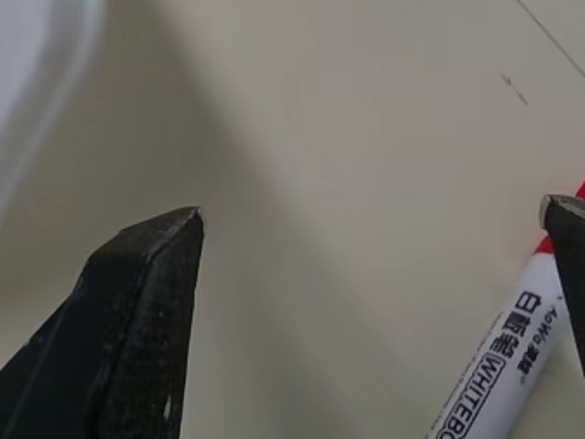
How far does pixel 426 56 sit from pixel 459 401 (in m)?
0.100

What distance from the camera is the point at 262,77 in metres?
0.186

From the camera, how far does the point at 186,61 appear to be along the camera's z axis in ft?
0.604

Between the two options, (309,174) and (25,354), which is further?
(309,174)

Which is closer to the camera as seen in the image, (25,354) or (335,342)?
(25,354)

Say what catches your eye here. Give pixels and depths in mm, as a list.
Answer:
- red marker (486,406): 144 mm

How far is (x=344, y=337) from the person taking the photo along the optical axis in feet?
0.529

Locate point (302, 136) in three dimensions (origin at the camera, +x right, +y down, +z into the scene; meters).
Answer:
(0.003, -0.022, 0.180)

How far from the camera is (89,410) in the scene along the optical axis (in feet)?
0.205

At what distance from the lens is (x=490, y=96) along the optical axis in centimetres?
19.5

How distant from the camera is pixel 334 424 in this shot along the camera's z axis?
0.154 meters

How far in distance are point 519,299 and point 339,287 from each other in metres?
0.042

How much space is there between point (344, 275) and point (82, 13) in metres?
0.098

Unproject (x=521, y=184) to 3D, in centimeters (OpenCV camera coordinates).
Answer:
(6.2, -0.9, 18.4)

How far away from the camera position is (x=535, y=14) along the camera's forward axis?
0.686ft

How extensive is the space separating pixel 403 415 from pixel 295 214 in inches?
2.09

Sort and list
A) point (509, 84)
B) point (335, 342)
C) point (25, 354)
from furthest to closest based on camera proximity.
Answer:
point (509, 84) → point (335, 342) → point (25, 354)

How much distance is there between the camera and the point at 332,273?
16.7cm
